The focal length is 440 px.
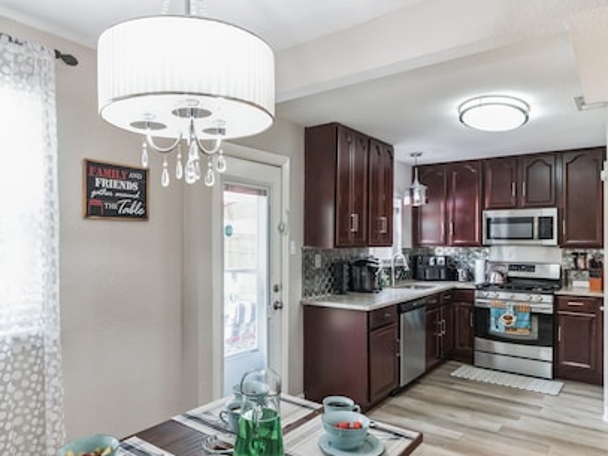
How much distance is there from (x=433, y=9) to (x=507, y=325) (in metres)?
3.78

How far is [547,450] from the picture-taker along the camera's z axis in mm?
3014

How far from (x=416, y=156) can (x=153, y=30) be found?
4441 millimetres

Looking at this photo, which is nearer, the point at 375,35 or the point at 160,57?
the point at 160,57

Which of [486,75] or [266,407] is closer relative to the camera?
[266,407]

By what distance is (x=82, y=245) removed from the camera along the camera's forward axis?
6.95ft

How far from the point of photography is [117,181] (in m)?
2.29

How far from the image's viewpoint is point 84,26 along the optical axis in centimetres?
204

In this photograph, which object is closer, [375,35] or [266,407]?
[266,407]

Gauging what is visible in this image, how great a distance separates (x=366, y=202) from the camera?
4.13m

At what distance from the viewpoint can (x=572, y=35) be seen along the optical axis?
1.74 meters

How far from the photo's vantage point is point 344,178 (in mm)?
3792

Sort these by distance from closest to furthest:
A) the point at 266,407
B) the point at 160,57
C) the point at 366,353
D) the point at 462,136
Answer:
the point at 160,57, the point at 266,407, the point at 366,353, the point at 462,136

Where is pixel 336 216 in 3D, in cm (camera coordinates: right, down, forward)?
(26, -9, 367)

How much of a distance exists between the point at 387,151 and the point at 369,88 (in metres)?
1.68

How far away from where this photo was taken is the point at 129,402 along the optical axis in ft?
7.67

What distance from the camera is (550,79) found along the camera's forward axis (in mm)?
2834

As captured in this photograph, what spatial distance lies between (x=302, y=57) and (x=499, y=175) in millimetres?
3670

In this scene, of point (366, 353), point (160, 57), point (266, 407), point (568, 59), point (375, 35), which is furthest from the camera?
point (366, 353)

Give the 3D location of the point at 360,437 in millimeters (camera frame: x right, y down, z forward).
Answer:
(177, 666, 1375)

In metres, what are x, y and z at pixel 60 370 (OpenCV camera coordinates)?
(-1.15, 0.67, 1.94)

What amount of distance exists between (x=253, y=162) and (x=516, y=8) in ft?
6.27

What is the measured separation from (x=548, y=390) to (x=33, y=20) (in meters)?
4.85
